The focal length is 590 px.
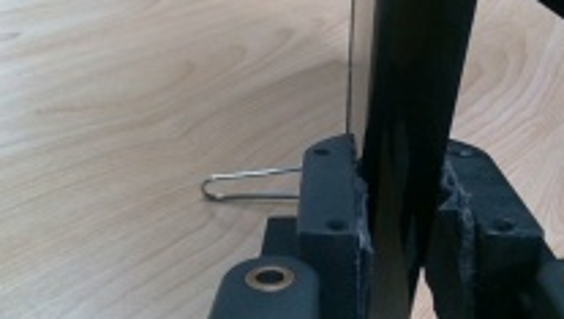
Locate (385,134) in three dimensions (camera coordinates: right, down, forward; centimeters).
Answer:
(1.5, -0.4, 8.6)

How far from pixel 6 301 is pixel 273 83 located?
20.2 cm

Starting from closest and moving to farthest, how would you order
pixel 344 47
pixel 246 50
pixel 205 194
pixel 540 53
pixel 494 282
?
pixel 494 282
pixel 205 194
pixel 246 50
pixel 344 47
pixel 540 53

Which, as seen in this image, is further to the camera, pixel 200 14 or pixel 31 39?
pixel 200 14

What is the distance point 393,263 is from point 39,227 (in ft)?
0.66

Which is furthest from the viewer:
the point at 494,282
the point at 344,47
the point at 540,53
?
the point at 540,53

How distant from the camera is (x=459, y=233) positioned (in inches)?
3.31

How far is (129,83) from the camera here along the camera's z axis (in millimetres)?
335

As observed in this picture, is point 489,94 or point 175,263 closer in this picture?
point 175,263

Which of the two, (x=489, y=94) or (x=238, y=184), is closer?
(x=238, y=184)

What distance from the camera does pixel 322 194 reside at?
0.09m

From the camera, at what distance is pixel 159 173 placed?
0.30m

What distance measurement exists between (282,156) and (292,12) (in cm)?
15.5

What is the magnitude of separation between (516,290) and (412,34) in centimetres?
3.7

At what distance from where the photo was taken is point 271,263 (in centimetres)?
7.7

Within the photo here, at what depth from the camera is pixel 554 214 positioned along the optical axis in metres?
0.37

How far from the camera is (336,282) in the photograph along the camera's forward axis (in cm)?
7.9

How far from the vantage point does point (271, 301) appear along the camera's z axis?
7.0 cm

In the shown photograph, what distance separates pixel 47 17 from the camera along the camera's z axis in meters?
0.35

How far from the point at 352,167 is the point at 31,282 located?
0.607ft

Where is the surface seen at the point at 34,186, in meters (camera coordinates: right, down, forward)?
(-0.108, 0.012, 0.270)

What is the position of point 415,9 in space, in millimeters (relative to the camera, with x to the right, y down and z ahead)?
(17, -19, 74)

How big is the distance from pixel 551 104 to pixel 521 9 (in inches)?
6.21
